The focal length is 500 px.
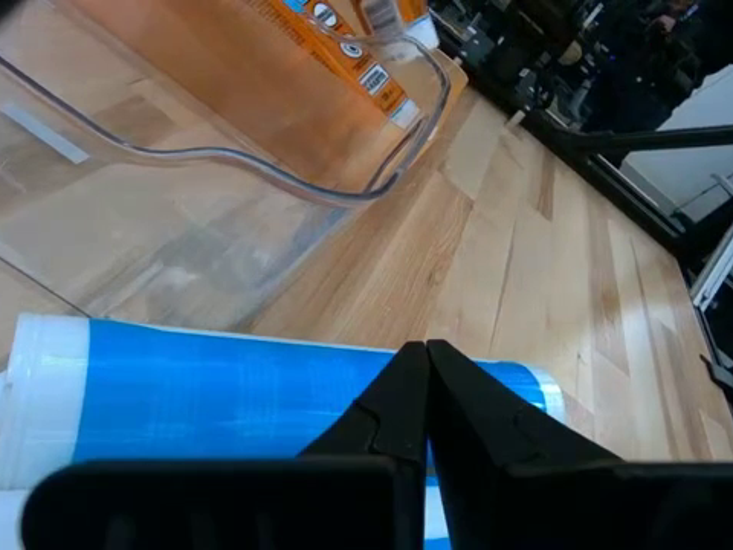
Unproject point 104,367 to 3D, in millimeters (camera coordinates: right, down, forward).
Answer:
(-72, 26, 139)

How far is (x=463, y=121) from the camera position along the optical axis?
55.8 centimetres

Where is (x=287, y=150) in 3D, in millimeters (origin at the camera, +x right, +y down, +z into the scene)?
(-50, -79, 316)

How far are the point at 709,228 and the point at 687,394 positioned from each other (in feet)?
1.17

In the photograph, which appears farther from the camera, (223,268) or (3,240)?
(223,268)

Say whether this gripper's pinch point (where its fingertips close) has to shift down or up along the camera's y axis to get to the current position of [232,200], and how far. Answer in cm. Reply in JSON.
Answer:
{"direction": "up", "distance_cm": 6.0}

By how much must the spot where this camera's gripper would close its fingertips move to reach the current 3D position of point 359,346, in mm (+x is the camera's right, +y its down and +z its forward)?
(-18, 17, 151)

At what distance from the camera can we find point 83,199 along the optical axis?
218 mm

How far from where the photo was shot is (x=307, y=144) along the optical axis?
0.32 meters

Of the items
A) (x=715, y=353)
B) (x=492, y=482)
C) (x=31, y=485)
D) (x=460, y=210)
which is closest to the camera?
(x=492, y=482)

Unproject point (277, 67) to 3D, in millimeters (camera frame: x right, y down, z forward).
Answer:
(-53, -123, 296)

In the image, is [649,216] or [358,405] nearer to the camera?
[358,405]

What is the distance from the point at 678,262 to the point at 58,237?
78.8cm

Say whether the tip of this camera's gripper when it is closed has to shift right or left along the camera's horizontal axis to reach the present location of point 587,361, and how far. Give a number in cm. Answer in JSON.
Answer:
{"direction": "right", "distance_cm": 16.0}

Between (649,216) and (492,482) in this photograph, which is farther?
(649,216)

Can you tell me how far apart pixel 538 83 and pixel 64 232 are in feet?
2.15

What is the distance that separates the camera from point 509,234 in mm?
443

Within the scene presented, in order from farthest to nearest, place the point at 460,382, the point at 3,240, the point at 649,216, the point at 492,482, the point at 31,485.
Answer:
the point at 649,216, the point at 3,240, the point at 31,485, the point at 460,382, the point at 492,482

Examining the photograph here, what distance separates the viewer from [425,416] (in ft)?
0.24

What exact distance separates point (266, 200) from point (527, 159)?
424mm

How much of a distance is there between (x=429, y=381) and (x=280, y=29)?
10.29 inches

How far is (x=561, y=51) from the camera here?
617 millimetres

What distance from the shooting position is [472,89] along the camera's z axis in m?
0.65

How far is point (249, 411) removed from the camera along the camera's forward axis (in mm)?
151

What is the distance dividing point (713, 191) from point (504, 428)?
127.17 inches

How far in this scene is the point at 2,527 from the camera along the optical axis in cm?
11.7

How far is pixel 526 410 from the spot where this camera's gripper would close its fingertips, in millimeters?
39
